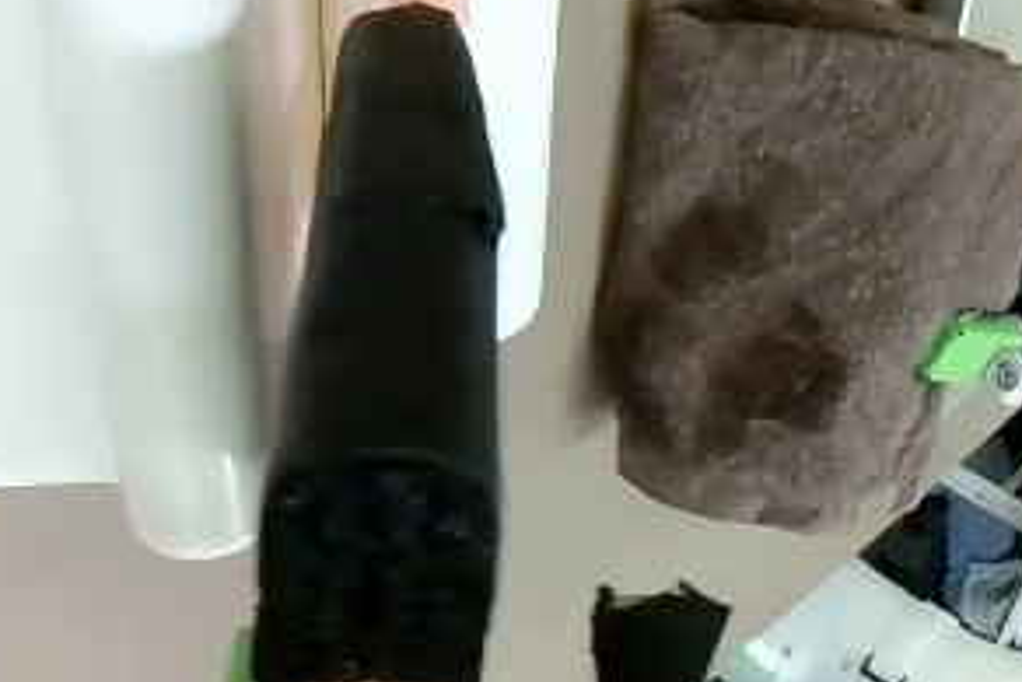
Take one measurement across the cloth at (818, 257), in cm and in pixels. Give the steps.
Physical size ≈ 12.3 cm
Opposite edges: (613, 228), (1012, 285)
Size in the image = √((1012 − 613)² + (285 − 228)²) = 403 px
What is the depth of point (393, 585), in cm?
9.8
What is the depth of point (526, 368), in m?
0.37
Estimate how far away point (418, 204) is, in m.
0.12
